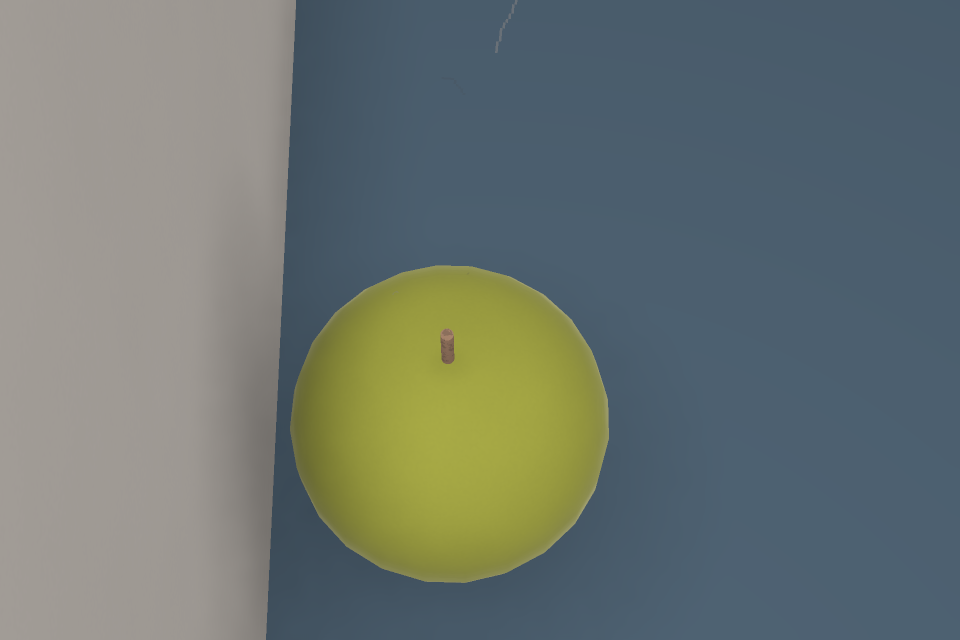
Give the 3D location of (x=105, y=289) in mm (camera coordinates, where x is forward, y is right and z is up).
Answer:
(152, -48, 4)

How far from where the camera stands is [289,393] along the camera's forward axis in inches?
11.72

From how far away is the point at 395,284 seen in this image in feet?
0.817

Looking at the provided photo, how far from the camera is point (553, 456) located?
234 millimetres

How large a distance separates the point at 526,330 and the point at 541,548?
1.80 inches

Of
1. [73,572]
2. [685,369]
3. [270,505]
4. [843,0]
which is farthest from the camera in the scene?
[843,0]

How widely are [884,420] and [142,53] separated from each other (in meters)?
0.202

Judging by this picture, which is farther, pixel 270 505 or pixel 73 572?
pixel 270 505

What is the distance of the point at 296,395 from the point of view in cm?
25.0

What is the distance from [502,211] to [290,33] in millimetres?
82

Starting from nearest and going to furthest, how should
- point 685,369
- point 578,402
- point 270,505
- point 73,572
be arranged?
point 73,572, point 578,402, point 270,505, point 685,369

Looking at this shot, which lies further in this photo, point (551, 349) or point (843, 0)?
point (843, 0)

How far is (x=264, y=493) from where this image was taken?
0.273 metres

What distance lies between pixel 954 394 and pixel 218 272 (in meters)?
0.185

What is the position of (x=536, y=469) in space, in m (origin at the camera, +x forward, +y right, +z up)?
(0.232, 0.011, -0.029)

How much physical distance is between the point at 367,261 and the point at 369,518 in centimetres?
9.8

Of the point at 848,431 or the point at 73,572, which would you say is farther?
the point at 848,431

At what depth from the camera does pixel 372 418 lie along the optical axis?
0.231 metres

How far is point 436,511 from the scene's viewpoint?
0.230 m

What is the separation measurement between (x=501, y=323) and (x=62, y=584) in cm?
12.0

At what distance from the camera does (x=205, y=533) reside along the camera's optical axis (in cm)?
20.8

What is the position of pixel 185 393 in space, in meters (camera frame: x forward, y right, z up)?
(0.196, -0.048, -0.012)

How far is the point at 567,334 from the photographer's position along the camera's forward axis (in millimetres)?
247
